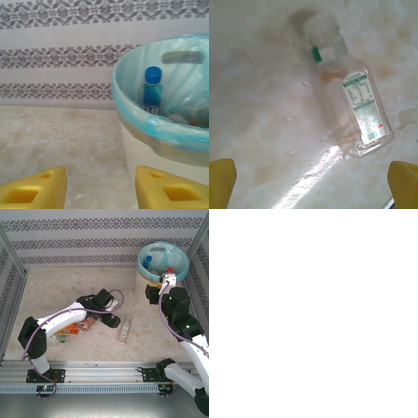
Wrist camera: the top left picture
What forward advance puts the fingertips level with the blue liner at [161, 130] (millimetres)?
Estimated 114 mm.
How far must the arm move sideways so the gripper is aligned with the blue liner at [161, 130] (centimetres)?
Roughly 7.2 cm to the right for the blue liner at [161, 130].
